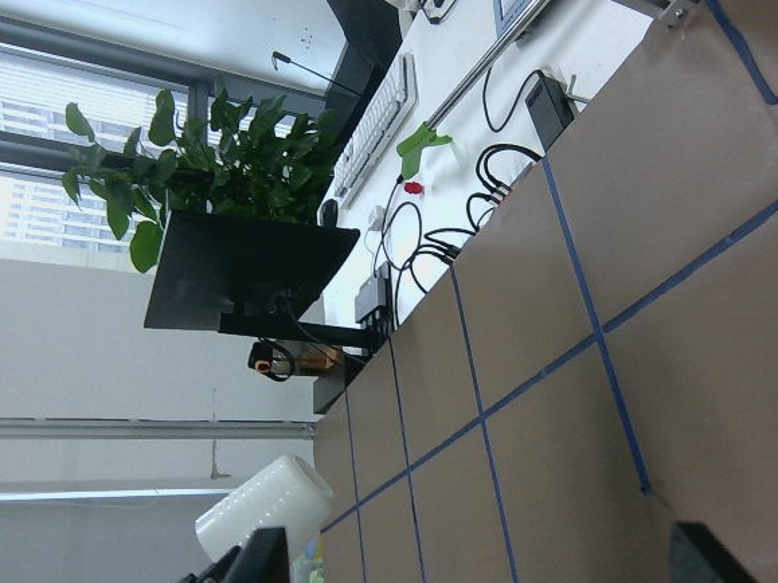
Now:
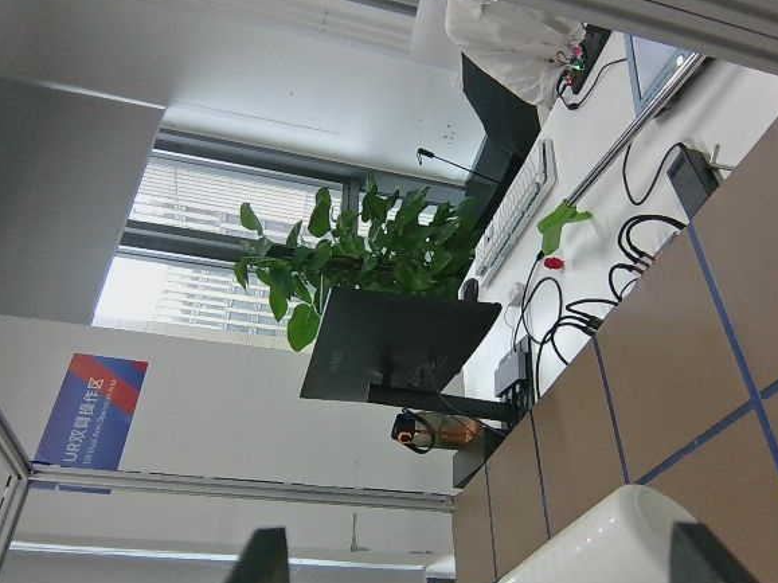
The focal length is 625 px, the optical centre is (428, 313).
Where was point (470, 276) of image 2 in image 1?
[330, 196]
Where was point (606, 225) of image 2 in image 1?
[465, 150]
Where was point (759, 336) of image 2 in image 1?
[604, 272]
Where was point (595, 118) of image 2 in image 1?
[457, 36]
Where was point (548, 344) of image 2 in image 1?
[408, 271]
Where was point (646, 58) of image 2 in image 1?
out of view
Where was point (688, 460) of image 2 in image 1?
[536, 389]
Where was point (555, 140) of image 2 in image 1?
[416, 56]
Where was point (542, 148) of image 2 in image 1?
[402, 63]
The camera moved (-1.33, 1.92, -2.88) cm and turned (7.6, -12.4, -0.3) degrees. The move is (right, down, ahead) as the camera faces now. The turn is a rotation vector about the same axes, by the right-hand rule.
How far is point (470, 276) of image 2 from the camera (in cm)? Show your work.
Match in image 1: (330, 196)
Lens distortion: small
With the camera's turn undone = (330, 196) rotated by (-7.6, 12.4, 0.3) degrees = (467, 281)
Parallax in y = 281 - 276 = 5 px, too small to triangulate
Depth: about 178.0 cm
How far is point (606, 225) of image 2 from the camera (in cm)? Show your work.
Match in image 1: (465, 150)
Lens distortion: small
With the camera's turn undone = (465, 150) rotated by (-7.6, 12.4, 0.3) degrees = (603, 233)
Parallax in y = 233 - 225 = 8 px, too small to triangulate
Depth: about 108.3 cm
